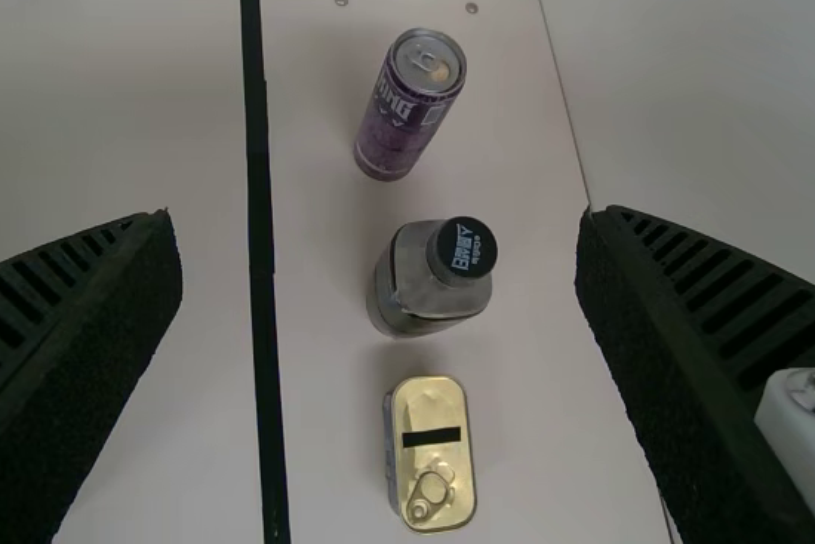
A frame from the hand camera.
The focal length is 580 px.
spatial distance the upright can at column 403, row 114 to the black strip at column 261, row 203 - 15.5 centimetres
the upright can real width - 5.5 centimetres
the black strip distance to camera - 48.7 centimetres
